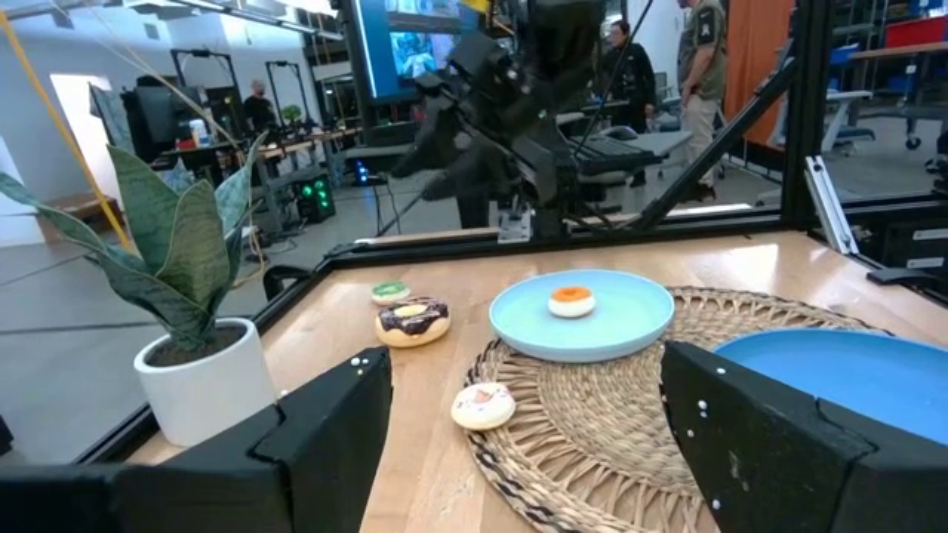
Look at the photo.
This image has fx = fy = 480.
| the cream-iced donut @ (485,406) width (real) | 4.8 cm |
| distance camera to the cream-iced donut @ (485,406) | 36.2 cm |
| depth to the chocolate donut @ (412,320) | 51.0 cm |
